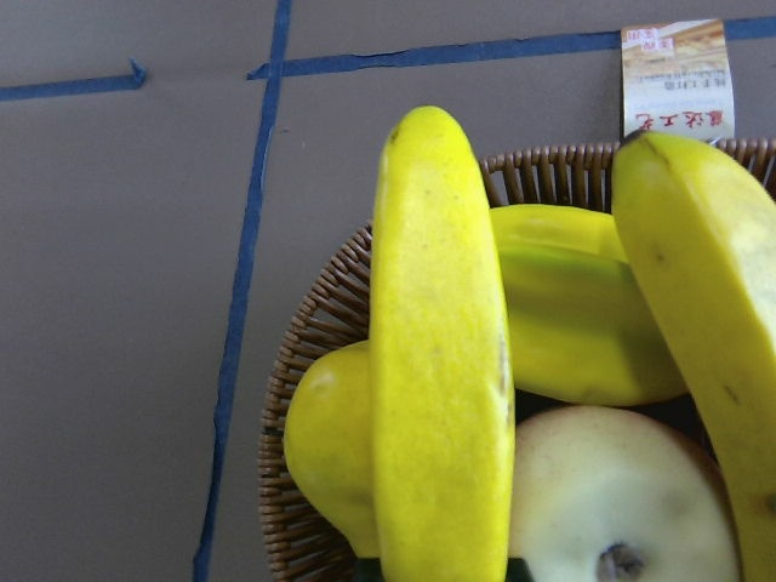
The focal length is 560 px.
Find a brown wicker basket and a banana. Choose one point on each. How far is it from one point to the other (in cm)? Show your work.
Brown wicker basket: pixel (308, 551), depth ≈ 21.9 cm
Banana: pixel (440, 372), depth ≈ 13.7 cm
Offset across the image ≈ 9.3 cm
Depth offset = 21.9 - 13.7 = 8.2 cm
Distance = sqrt(offset across the image^2 + depth offset^2) = sqrt(9.3^2 + 8.2^2) = 12.4 cm
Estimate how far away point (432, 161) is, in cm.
16.1
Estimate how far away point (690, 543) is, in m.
0.147
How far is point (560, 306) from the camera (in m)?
0.179
